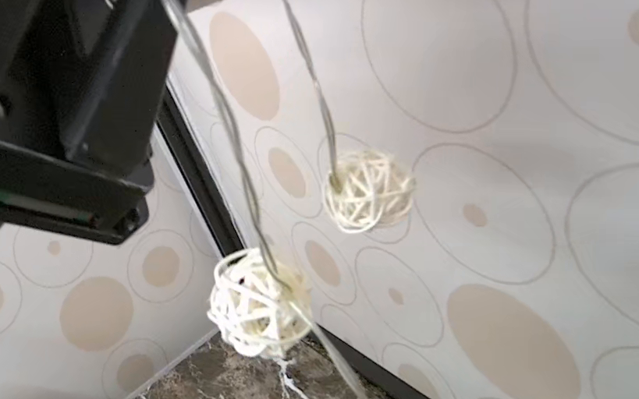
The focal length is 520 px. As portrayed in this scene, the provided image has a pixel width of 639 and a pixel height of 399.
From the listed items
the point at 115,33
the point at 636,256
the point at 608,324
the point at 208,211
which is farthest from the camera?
the point at 208,211

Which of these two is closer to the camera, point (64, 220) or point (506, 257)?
point (64, 220)

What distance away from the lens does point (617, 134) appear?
0.28 meters

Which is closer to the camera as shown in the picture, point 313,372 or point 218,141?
point 313,372

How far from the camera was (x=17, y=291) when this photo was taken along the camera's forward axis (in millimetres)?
614

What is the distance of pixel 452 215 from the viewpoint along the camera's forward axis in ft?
1.31

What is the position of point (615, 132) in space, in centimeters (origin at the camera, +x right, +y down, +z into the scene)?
(13.1, -2.7, 28.4)

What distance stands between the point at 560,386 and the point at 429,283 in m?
0.11

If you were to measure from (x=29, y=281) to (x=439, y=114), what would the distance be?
1.788 ft

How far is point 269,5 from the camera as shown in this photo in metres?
0.43

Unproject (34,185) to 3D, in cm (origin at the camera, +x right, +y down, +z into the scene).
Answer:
(-6.6, -0.3, 11.0)

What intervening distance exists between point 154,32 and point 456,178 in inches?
11.71

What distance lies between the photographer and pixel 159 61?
0.11 metres

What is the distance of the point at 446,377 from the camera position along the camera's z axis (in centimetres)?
51.8

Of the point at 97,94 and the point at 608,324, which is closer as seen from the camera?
the point at 97,94

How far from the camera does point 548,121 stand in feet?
1.00

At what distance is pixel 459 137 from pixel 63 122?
0.936ft

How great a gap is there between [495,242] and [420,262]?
0.286 feet

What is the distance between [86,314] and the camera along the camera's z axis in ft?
2.22

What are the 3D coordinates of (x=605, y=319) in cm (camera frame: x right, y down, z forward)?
(16.0, 6.7, 35.0)

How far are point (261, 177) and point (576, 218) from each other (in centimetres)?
34.8

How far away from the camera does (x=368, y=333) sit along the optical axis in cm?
60.1

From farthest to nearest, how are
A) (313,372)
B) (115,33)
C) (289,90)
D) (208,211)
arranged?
(208,211), (313,372), (289,90), (115,33)
